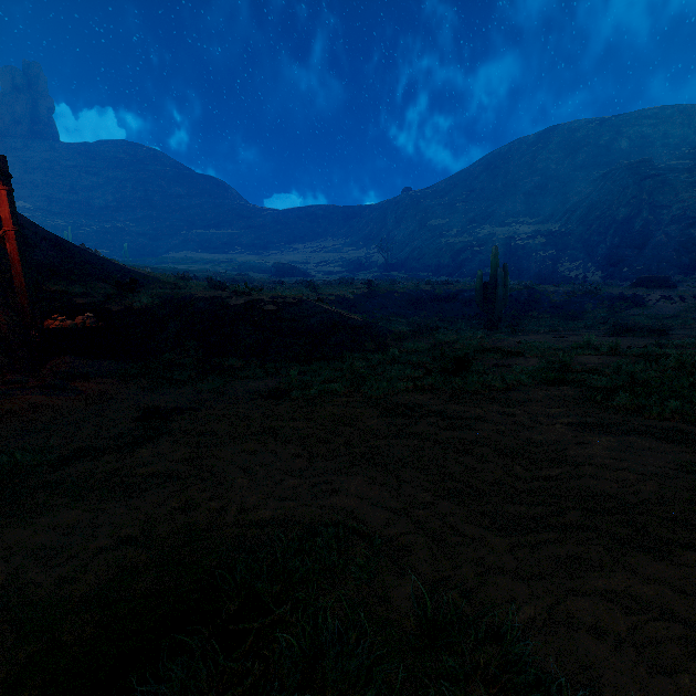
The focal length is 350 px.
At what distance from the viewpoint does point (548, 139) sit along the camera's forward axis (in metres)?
76.4

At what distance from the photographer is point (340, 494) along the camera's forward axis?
7.76 ft

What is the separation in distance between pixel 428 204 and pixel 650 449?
84885 millimetres

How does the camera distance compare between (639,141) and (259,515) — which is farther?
(639,141)

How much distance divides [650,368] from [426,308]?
60.9 feet

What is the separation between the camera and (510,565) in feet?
5.27

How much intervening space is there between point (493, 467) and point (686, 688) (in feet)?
5.07

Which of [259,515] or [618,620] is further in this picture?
[259,515]

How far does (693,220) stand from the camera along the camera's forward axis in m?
36.3

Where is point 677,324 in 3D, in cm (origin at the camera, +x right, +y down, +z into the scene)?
(1526, -109, 1632)

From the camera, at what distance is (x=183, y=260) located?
7118 centimetres

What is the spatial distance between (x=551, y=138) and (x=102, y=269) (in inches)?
3627

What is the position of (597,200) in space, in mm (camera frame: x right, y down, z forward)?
(35045, -20690, 49565)

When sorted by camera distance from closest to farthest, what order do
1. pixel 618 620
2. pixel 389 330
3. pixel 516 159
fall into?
pixel 618 620, pixel 389 330, pixel 516 159

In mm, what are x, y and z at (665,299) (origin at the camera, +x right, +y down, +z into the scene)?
(20211, -3043, 22439)

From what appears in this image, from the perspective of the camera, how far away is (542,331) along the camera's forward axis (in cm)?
1610

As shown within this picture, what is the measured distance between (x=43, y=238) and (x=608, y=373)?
16.2 meters

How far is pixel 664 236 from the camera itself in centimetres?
3669

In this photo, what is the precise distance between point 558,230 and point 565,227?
124 cm

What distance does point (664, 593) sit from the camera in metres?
1.39

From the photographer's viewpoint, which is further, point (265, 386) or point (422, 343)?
point (422, 343)

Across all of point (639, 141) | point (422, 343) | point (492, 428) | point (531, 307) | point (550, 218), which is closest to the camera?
point (492, 428)

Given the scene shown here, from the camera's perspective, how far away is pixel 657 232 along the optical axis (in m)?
37.6
